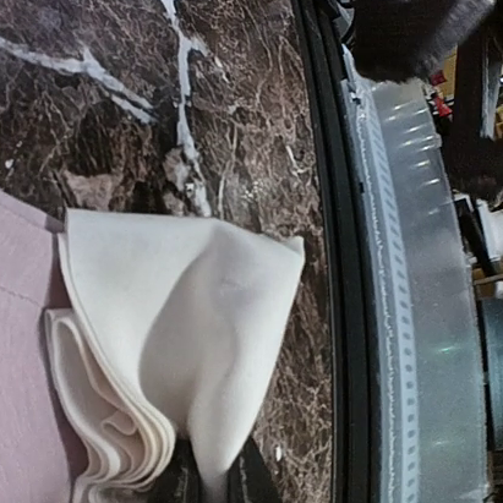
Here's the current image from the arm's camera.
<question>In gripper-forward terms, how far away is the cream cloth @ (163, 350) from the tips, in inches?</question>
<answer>around 0.3 in</answer>
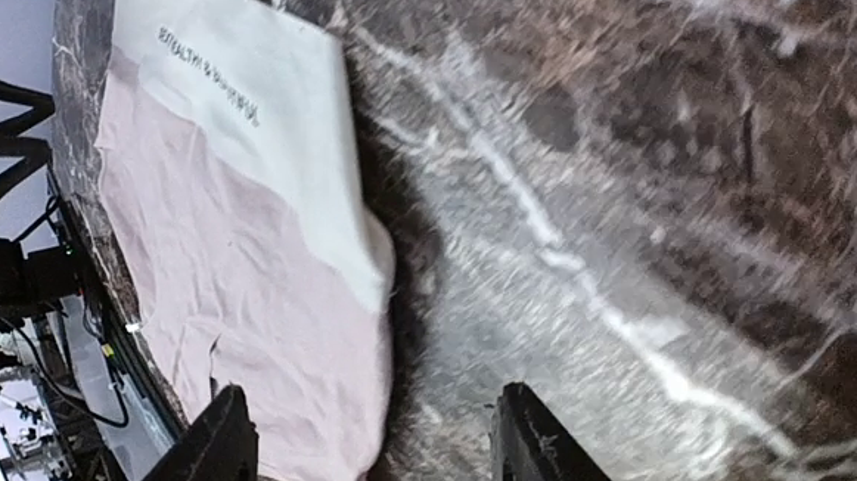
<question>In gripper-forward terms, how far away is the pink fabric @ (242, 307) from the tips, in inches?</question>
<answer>around 5.2 in</answer>
